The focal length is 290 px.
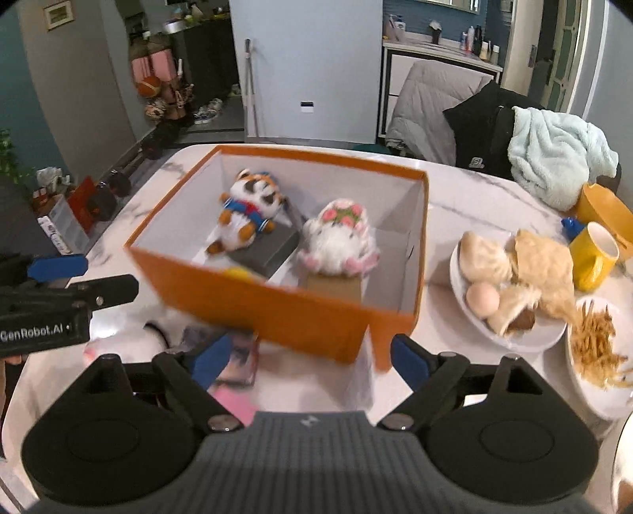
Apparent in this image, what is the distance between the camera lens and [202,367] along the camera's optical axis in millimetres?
101

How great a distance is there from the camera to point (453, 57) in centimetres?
125.7

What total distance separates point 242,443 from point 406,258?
0.353 meters

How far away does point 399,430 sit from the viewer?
0.183ft

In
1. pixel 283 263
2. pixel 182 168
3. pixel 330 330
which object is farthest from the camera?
pixel 182 168

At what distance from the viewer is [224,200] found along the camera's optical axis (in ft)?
1.177

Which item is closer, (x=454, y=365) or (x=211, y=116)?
(x=454, y=365)

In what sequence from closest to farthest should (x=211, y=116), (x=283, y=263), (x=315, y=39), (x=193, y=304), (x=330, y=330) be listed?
(x=330, y=330), (x=193, y=304), (x=283, y=263), (x=315, y=39), (x=211, y=116)

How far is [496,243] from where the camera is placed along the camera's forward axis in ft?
1.009

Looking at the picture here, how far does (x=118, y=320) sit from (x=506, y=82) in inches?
79.44

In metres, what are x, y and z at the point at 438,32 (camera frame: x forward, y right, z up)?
(1.430, 0.913, 1.675)

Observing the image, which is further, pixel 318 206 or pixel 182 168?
pixel 182 168

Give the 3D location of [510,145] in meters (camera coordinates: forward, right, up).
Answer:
(0.518, 0.461, 0.287)

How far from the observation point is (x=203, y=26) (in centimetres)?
224.7

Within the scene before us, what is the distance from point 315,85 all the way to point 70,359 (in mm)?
2007

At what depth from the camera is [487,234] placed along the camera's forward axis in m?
0.361

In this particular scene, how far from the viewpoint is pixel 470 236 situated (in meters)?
0.328

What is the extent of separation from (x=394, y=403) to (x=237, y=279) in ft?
0.655

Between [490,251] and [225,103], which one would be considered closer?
[490,251]

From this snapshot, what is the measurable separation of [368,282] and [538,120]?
0.574 metres

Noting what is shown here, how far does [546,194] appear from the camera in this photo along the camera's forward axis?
1.466 feet

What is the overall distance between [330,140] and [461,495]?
224.4 cm

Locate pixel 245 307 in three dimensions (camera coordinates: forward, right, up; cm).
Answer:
(27.5, -5.8, -3.4)
